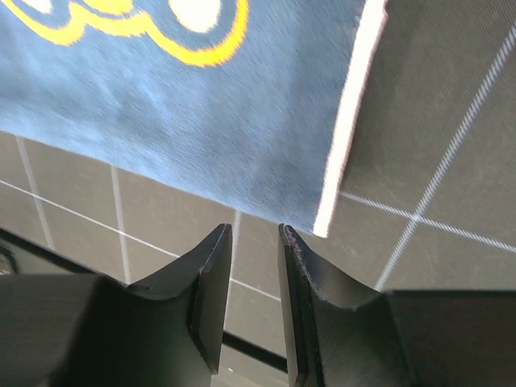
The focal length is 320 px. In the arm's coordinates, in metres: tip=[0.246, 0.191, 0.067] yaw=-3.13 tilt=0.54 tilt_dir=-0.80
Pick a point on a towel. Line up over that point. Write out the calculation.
Towel: pixel (222, 100)
Where the gripper would land: (276, 200)
Offset right in the image: about -0.031 m
Offset up in the image: about 0.051 m
Image right, in the arm's axes = (cos(yaw), sin(yaw)) = (cos(-3.13), sin(-3.13)) = (-1.000, -0.012)
Image up, in the arm's axes = (-sin(yaw), cos(yaw)) = (0.012, -1.000)
Move = offset right * image right + offset up * image up = -0.031 * (-1.000, -0.012) + 0.051 * (0.012, -1.000) = (0.032, -0.051) m
New position = tip + move = (0.246, 0.191) + (0.032, -0.051) = (0.278, 0.140) m
Distance to move = sqrt(0.032^2 + (-0.051)^2) = 0.060 m
Lined up to begin with (within 0.02 m)? 0.060 >= 0.02, so no
